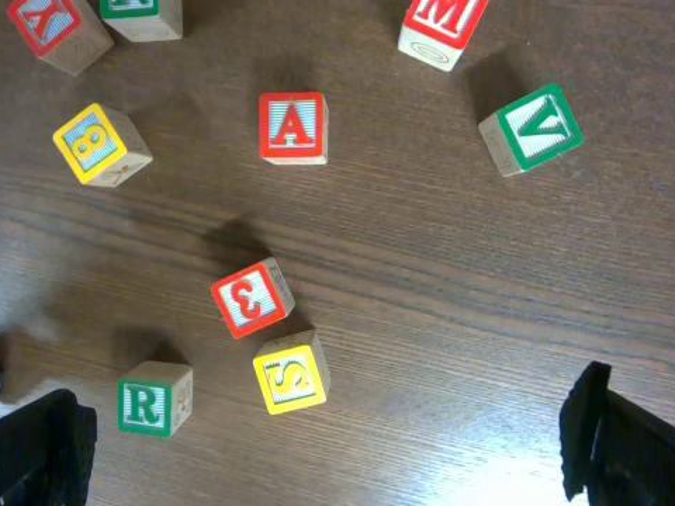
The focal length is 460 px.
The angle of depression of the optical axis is 84 degrees.
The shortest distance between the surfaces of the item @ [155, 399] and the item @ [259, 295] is 4 cm.
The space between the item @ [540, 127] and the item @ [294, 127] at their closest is 7 cm.
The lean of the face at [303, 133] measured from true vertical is 90 degrees.
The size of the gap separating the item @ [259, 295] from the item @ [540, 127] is 12 cm.
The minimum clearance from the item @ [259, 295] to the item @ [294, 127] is 5 cm.
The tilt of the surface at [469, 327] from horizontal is 0 degrees.
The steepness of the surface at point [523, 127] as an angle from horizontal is 1 degree.
